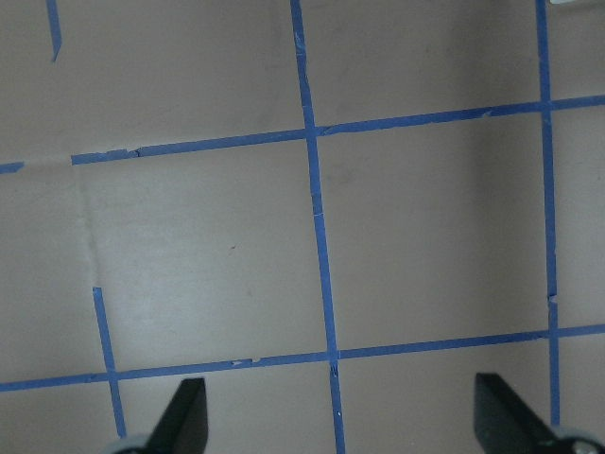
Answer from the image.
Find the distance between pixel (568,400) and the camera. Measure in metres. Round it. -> about 0.48 metres
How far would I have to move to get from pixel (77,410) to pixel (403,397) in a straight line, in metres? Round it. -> about 0.37 metres
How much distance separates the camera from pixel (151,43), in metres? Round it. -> about 0.44 metres
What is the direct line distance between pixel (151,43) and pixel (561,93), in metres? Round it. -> about 0.41 metres
